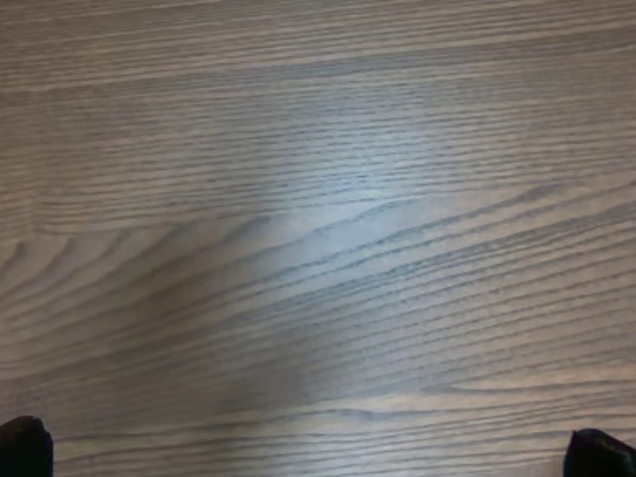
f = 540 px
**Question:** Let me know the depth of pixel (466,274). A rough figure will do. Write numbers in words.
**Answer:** Thirty-four centimetres.

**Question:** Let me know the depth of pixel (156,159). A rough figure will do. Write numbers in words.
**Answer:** Thirty-three centimetres.

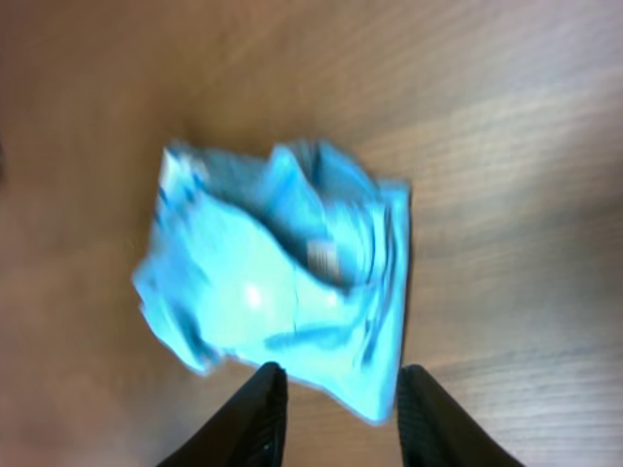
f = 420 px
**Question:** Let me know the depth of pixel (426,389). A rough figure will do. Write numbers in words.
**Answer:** Eight centimetres.

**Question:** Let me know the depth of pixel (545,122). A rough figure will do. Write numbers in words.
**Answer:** Twenty-four centimetres.

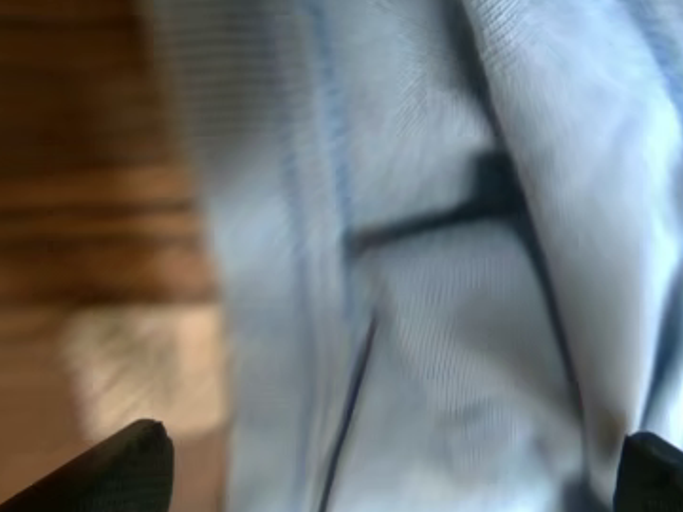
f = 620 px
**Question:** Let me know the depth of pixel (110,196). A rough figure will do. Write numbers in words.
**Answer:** Nine centimetres.

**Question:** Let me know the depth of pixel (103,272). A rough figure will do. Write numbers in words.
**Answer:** Ten centimetres.

